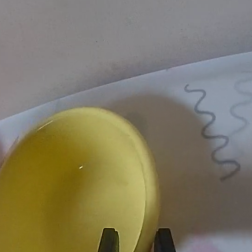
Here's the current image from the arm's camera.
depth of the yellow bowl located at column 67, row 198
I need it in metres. 0.185m
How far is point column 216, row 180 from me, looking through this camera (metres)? 0.153m
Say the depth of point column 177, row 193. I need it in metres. 0.160m
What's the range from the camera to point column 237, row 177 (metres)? 0.147m
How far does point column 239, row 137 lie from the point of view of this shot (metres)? 0.158m
